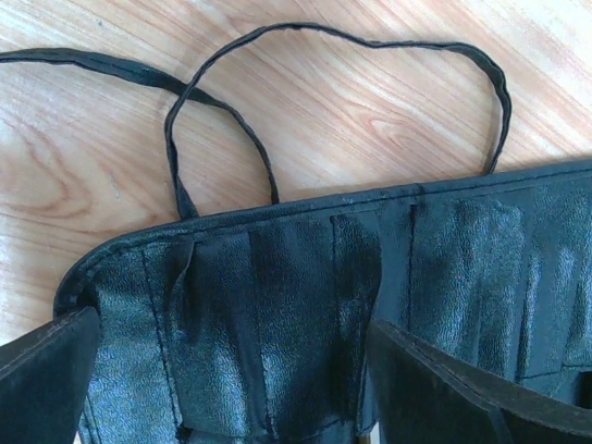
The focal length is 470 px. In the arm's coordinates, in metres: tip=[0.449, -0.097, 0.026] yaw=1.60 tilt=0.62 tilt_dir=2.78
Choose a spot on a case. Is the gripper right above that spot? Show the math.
Case: at (286, 283)
Spot straight below the gripper: (224, 314)
Gap right in the image ≈ 0.022 m
Gap up in the image ≈ 0.009 m
Image right, in the arm's axes = (cos(yaw), sin(yaw)) = (cos(1.60), sin(1.60)) = (-0.029, 1.000)
Image up, in the arm's axes = (-sin(yaw), cos(yaw)) = (-1.000, -0.029)
Move = gap right × image right + gap up × image up = 0.022 × (-0.029, 1.000) + 0.009 × (-1.000, -0.029) = (-0.010, 0.022) m
New position = tip + move = (0.449, -0.097) + (-0.010, 0.022) = (0.439, -0.075) m
Distance to move = √((-0.010)² + 0.022²) = 0.024 m
Lined up (within 0.02 m)? 0.024 ≥ 0.02, so no
